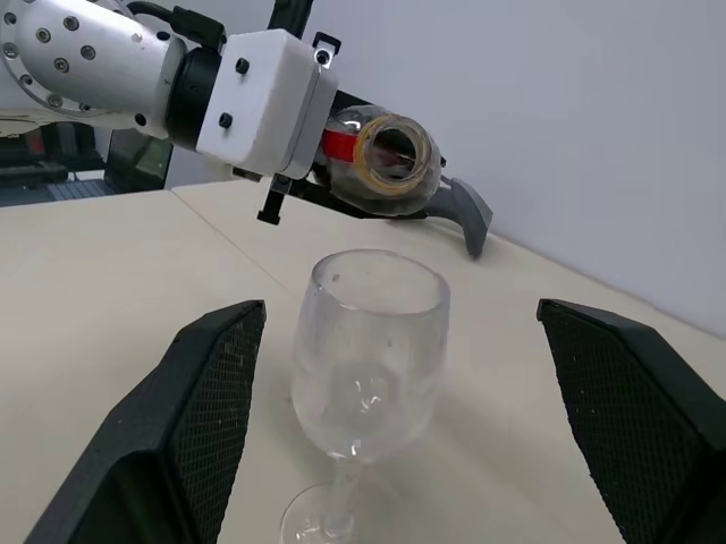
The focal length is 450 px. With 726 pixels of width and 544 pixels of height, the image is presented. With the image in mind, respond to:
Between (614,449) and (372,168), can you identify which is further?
(372,168)

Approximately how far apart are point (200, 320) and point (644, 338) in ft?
0.255

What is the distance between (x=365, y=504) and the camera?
28.0 centimetres

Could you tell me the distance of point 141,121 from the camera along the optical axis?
20.4cm

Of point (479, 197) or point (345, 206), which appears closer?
point (345, 206)

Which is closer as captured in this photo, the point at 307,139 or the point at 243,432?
the point at 243,432

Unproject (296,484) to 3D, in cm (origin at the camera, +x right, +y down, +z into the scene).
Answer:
(-3.8, 13.6, 28.5)

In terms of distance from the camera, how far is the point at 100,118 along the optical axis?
20.3 cm

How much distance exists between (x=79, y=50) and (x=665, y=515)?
0.234 metres

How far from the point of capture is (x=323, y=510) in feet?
0.895

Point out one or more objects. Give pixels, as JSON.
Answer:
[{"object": "bottle", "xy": [380, 158]}]

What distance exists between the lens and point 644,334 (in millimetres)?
75

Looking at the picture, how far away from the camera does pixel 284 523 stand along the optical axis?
263mm

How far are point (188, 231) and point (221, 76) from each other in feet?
1.409

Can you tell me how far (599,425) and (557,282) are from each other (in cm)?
56.2

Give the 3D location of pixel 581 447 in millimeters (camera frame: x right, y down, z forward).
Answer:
(43, 33, 85)

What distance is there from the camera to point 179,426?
2.35 inches

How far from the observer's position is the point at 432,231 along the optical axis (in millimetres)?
682
